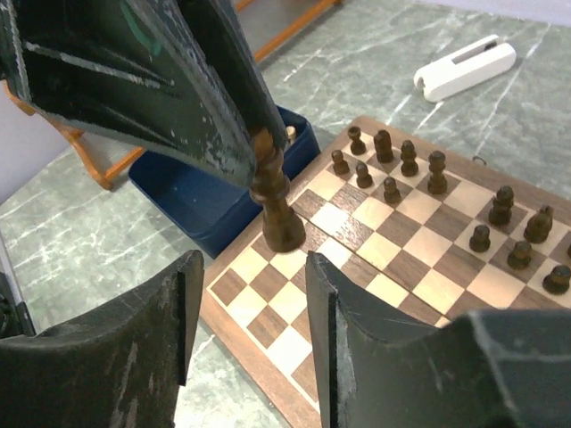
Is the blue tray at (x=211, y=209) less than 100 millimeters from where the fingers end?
no
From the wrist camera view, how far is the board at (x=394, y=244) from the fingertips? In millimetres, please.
234 millimeters
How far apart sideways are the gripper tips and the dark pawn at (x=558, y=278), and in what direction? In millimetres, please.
right by 208 millimeters
